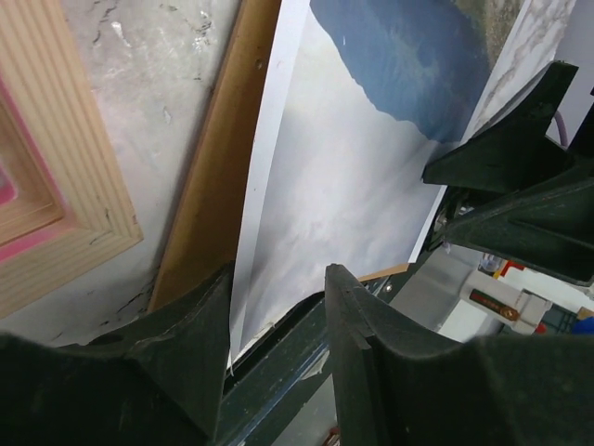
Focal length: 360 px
| line length the spot at (361, 210) to the brown backing board at pixel (209, 186) | 0.129m |
| the spot at (373, 173) depth from viewpoint | 0.228m |
| lens-to-spot at (484, 49) distance | 0.288m |
| the brown backing board at pixel (209, 186) z-depth | 0.133m |
| the spot at (361, 210) observed depth | 0.239m |
| the spot at (175, 323) z-depth | 0.085m |
| distance camera to the spot at (483, 121) | 0.392m |
| depth to the spot at (286, 56) | 0.130m |
